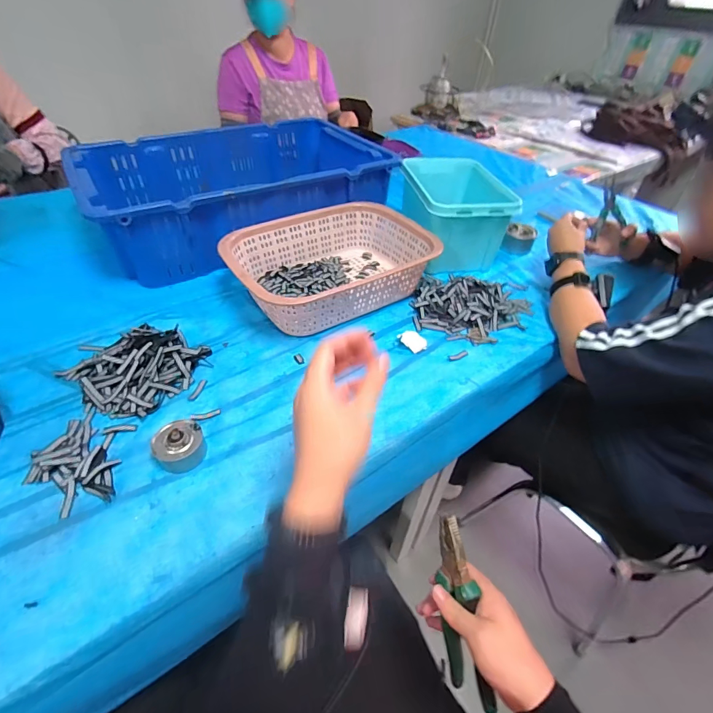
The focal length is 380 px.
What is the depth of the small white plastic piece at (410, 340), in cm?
64.3
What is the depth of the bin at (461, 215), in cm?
82.7
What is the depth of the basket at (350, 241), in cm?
72.4
